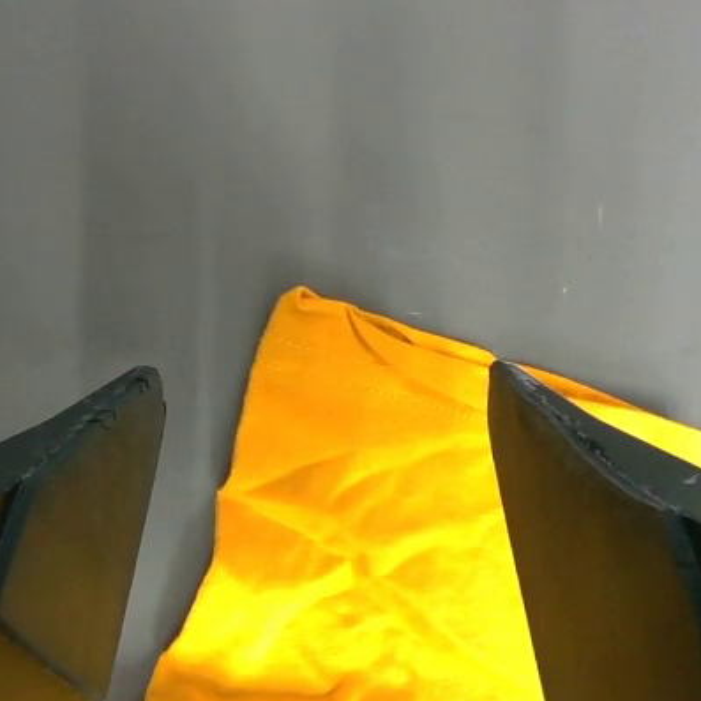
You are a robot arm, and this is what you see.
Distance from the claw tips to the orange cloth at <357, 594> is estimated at 0.06 m.
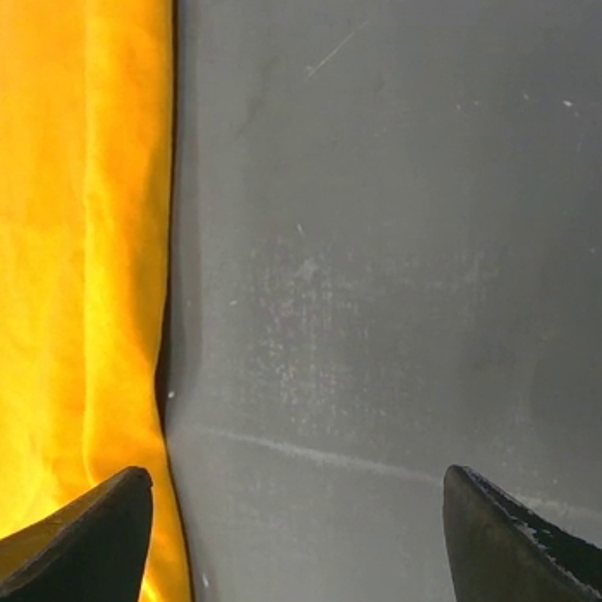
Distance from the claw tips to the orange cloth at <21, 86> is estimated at 0.19 m.
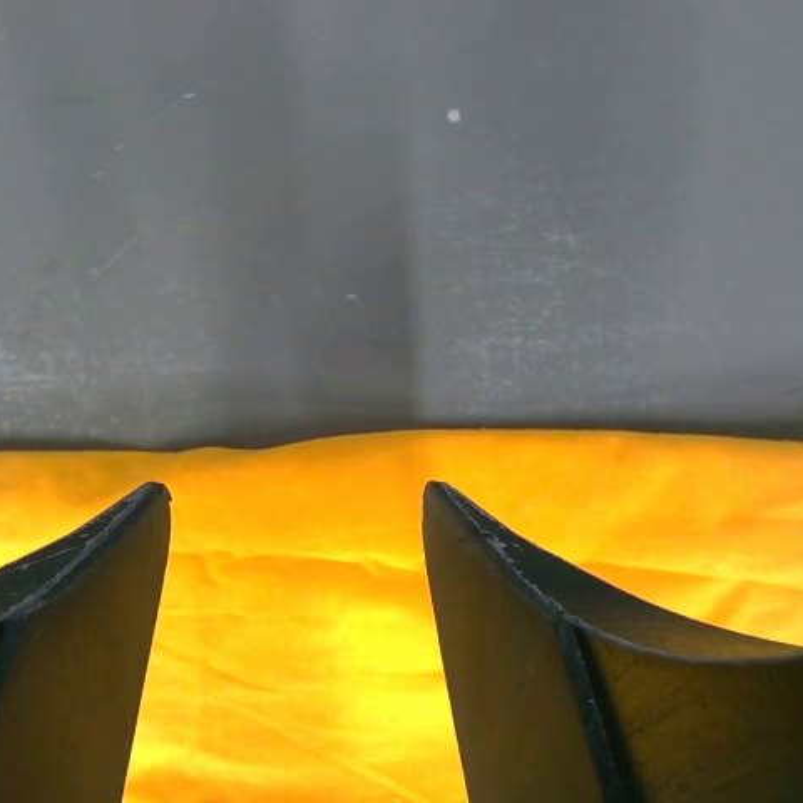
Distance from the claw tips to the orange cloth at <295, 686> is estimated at 0.09 m.
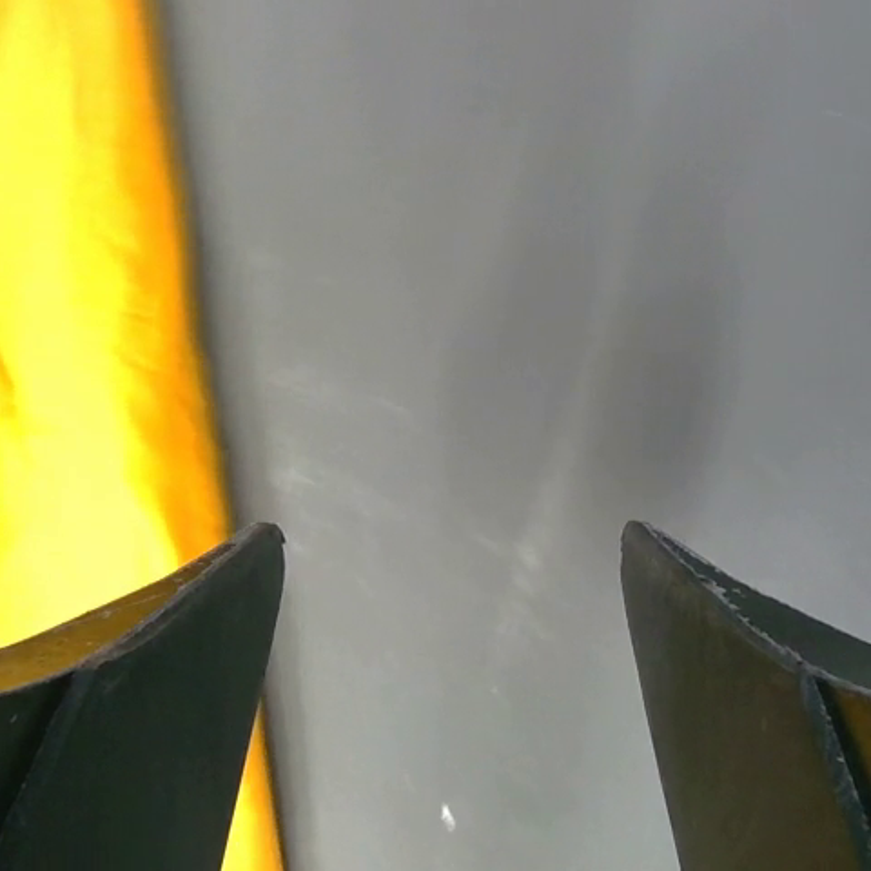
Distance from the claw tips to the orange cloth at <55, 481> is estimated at 0.16 m.
